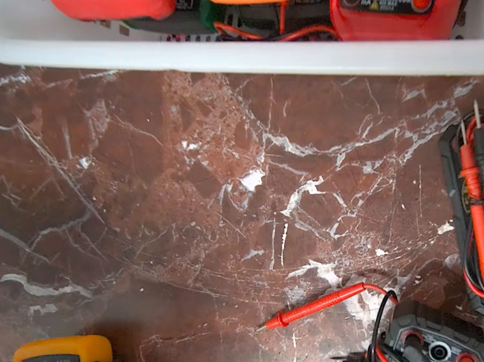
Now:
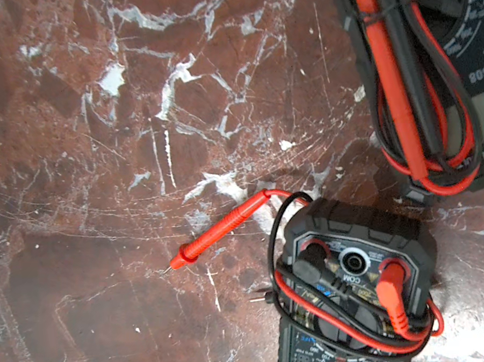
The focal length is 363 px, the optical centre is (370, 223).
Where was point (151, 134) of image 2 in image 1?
[273, 224]
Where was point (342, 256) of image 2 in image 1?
[432, 346]
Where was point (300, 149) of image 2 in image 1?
[390, 258]
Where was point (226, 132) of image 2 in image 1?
[335, 234]
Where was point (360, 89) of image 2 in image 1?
[443, 226]
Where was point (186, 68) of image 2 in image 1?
[314, 185]
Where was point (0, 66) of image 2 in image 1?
[159, 150]
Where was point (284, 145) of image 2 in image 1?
[379, 252]
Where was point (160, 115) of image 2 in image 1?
[285, 212]
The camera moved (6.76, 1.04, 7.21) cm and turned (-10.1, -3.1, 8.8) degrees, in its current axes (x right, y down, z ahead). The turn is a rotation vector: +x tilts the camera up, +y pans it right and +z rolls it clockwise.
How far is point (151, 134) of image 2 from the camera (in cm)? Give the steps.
Match in image 1: (273, 224)
Lens distortion: small, but non-square pixels can throw off triangulation
Estimated depth ≈ 22.0 cm
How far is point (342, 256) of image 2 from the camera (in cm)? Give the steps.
Match in image 1: (432, 346)
Lens distortion: small, but non-square pixels can throw off triangulation
Estimated depth ≈ 15.2 cm
